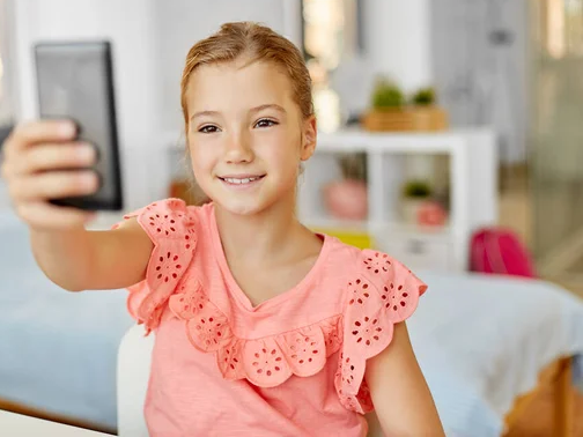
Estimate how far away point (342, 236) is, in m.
3.53
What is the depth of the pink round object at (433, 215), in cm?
349.8
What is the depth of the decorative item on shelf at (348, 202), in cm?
371.5
